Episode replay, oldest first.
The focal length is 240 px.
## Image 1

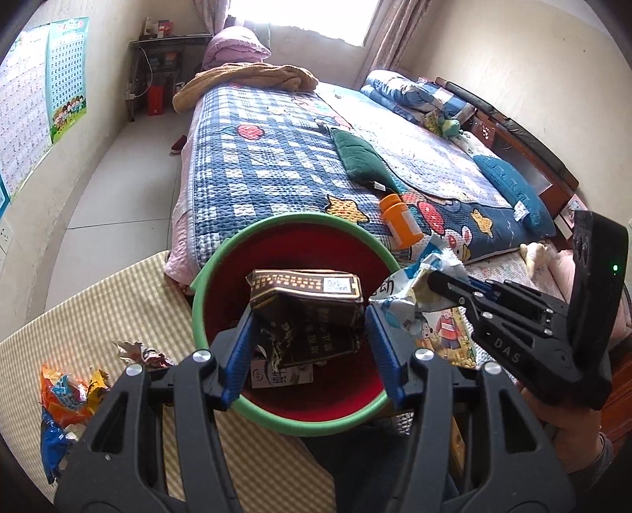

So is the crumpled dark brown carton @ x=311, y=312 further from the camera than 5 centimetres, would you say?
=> Yes
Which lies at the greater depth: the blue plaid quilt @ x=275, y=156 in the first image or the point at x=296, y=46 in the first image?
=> point at x=296, y=46 in the first image
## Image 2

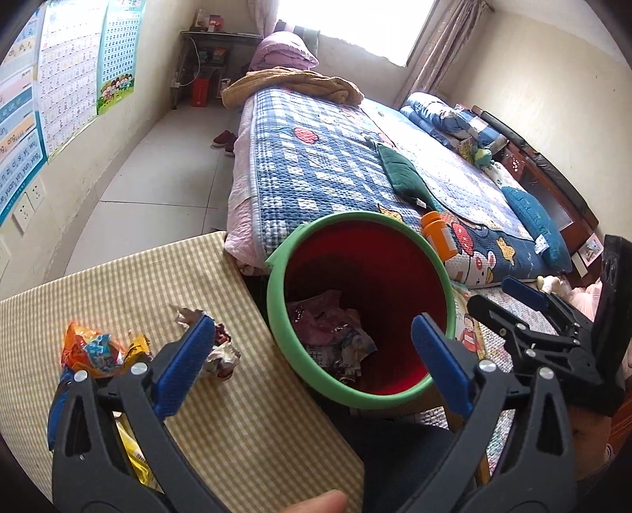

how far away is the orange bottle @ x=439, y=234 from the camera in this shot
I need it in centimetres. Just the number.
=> 49.5
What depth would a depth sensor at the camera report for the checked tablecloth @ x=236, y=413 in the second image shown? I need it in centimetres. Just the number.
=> 22.2
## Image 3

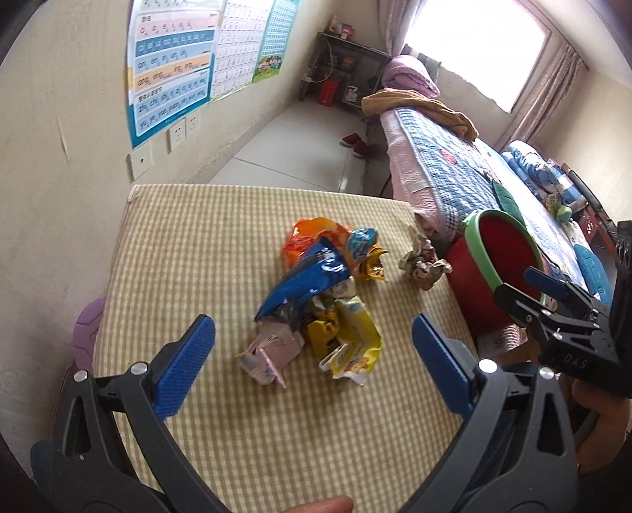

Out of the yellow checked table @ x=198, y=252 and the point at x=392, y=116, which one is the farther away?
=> point at x=392, y=116
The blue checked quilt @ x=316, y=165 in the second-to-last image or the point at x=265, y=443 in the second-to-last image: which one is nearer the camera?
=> point at x=265, y=443 in the second-to-last image
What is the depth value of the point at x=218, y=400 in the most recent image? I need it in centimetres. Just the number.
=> 20.1
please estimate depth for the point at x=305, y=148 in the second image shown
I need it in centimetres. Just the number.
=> 59.0
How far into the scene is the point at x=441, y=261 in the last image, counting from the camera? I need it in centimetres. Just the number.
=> 34.6
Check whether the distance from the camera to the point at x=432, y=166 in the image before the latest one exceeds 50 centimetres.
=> Yes
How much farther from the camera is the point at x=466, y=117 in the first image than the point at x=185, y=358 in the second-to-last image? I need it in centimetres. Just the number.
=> 152.9
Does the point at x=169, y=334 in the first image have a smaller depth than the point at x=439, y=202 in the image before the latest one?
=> Yes
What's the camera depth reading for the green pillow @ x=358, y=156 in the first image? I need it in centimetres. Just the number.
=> 63.1
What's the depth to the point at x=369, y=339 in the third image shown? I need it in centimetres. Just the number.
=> 25.5
